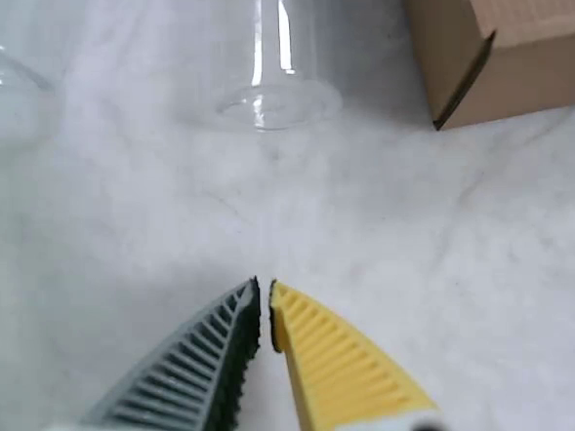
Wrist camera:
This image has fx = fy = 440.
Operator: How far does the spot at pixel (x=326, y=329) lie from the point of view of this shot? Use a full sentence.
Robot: The distance between the lens and the spot at pixel (x=326, y=329) is 112 mm.
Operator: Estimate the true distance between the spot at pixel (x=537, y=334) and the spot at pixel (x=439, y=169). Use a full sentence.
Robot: The direct distance between the spot at pixel (x=537, y=334) and the spot at pixel (x=439, y=169) works out to 73 mm.
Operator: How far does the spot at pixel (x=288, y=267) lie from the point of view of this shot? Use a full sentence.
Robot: The distance from the camera to the spot at pixel (x=288, y=267) is 187 mm.
